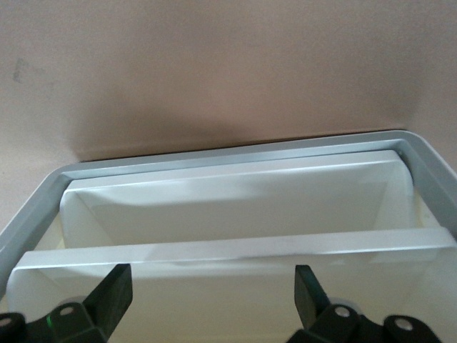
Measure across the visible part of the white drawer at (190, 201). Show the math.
Actual span ≈ 25.9 cm
Endpoints: (60, 209), (412, 188)
Span in the image = √((412 - 60)² + (209 - 188)²) = 353 px
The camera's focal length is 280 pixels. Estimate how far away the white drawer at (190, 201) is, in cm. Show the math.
Depth = focal length · actual span / span in the image = 280 · 25.9 / 353 = 20.5 cm
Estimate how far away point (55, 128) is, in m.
0.216
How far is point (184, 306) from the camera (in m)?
0.206
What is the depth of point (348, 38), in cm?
16.2
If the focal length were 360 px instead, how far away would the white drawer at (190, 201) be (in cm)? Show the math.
Depth = focal length · actual span / span in the image = 360 · 25.9 / 353 = 26.4 cm
